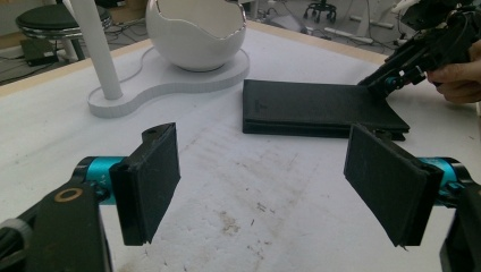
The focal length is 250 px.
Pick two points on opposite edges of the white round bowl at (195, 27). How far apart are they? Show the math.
True span ≈ 12.5 cm
Edge pixels: (149, 35), (244, 35)
Span in pixels = 244 - 149 = 95 px
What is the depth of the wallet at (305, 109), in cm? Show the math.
True span ≈ 18.0 cm
Edge pixels: (243, 106), (396, 114)
Span in pixels = √((396 - 243)² + (114 - 106)²) = 153 px
Depth = focal length · true span / span in pixels = 250 · 18.0 / 153 = 29.4 cm
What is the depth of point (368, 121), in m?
0.273
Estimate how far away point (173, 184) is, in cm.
9.9
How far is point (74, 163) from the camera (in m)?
0.229
